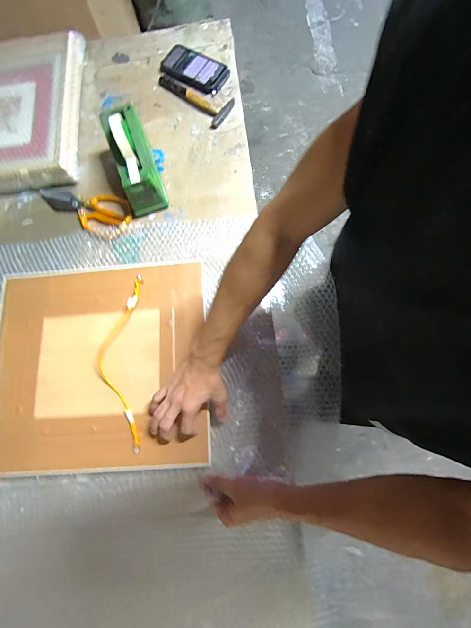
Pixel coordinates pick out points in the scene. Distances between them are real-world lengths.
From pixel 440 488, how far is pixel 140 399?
433 mm

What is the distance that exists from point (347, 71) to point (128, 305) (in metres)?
2.039

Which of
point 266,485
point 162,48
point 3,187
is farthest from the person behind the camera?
point 162,48

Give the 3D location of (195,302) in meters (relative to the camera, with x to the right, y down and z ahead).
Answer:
(-0.077, -0.021, 0.535)

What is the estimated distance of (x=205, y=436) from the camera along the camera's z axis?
47.8 centimetres

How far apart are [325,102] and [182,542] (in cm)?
211.9

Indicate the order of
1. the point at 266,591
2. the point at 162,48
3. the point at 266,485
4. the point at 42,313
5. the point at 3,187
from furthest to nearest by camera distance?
the point at 162,48 → the point at 3,187 → the point at 42,313 → the point at 266,591 → the point at 266,485

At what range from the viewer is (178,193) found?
624 mm

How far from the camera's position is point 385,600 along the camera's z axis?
3.586ft

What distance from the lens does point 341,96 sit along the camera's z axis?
65.39 inches

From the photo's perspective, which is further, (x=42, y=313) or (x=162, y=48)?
(x=162, y=48)

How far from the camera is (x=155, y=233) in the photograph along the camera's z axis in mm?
608

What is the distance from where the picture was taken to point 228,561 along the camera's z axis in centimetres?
46.8

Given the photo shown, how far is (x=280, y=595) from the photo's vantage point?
17.94 inches

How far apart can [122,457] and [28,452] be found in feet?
0.565

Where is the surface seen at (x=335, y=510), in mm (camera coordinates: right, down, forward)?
(119, 236, 335)

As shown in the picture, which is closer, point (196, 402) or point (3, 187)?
point (196, 402)

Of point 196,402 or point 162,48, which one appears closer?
point 196,402

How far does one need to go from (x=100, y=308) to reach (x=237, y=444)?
1.187 feet

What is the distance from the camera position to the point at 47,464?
0.486 meters

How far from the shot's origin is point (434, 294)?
0.423 m

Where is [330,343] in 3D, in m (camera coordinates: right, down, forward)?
(0.170, 0.052, 0.500)

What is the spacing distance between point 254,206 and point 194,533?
24.67 inches
